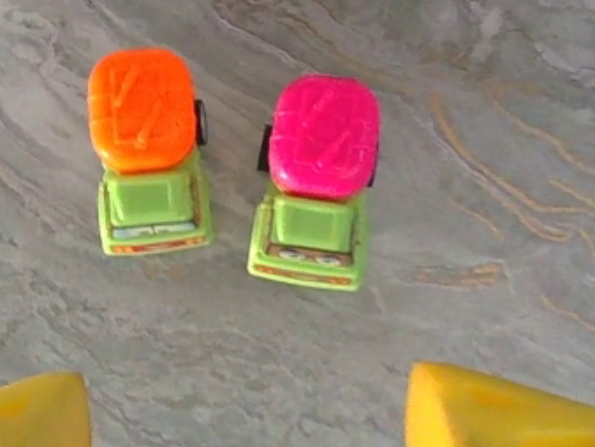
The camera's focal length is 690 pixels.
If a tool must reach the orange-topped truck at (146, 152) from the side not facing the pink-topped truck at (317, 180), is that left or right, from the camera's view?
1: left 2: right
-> 1: left
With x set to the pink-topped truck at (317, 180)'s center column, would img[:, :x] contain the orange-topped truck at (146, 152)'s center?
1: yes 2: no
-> 1: yes
